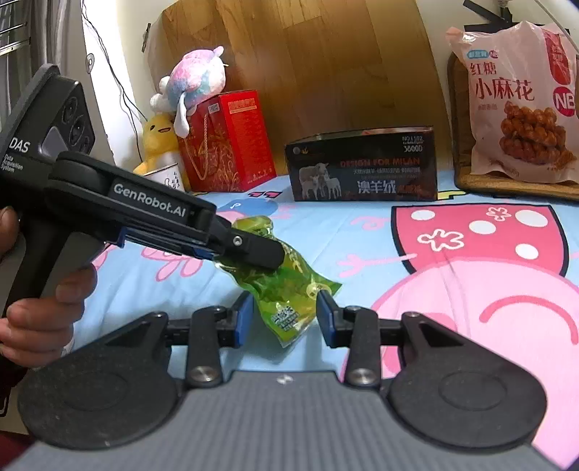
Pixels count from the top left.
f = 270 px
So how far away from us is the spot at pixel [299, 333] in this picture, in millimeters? about 139 millimeters
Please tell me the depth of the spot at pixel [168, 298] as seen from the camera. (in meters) about 0.228 meters
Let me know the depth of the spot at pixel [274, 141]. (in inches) about 22.1 inches
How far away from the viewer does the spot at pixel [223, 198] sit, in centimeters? about 48.7 centimeters
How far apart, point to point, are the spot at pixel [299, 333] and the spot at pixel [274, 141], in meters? about 0.492 meters
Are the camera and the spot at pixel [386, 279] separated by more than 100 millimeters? yes
